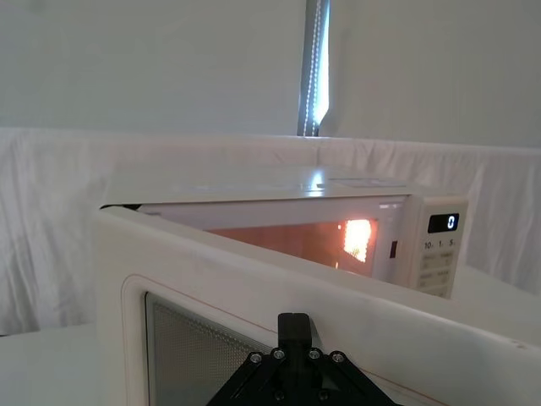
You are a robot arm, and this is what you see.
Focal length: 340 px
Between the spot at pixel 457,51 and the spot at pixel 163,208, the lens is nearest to the spot at pixel 163,208.
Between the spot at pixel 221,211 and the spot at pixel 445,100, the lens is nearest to the spot at pixel 221,211.
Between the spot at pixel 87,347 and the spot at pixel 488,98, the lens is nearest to the spot at pixel 87,347.
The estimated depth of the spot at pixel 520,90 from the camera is 1109 mm.
